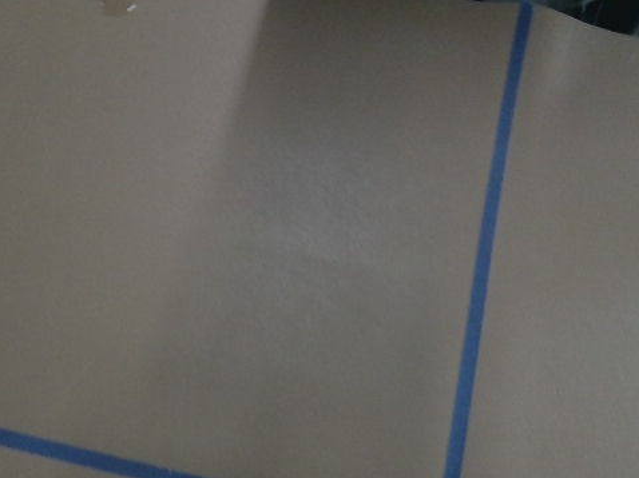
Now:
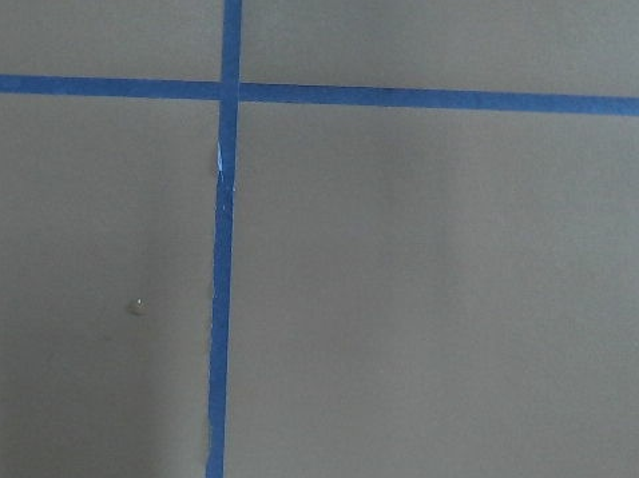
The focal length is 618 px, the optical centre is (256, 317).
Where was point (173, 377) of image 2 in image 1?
out of view
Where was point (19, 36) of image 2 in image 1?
[257, 451]
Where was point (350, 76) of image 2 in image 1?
out of view
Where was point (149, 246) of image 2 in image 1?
out of view
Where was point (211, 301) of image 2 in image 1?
out of view
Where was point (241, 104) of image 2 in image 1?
out of view
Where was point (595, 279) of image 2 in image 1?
out of view
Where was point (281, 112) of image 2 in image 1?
out of view
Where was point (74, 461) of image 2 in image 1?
out of view
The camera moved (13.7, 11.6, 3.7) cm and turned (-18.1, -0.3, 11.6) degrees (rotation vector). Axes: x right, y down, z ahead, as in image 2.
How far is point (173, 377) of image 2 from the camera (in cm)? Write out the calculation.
In image 1: out of view, so can't triangulate
Depth: about 34.2 cm
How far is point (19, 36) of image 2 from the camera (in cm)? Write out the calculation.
In image 1: (257, 451)
Lens distortion: small
Corrected for the turn = (257, 451) rotated by (18.1, 0.3, -11.6) degrees = (267, 252)
Shift in x = 267 - 19 = 248 px
Pixels from centre = 267 - 256 = 11 px
Depth = (focal length * move right - pixels from centre * move ahead) / shift = (618 * 13.7 - 11 * 3.7) / 248 = (8466.6 - 40.7) / 248 = 8425.9 / 248 = 34.0 cm
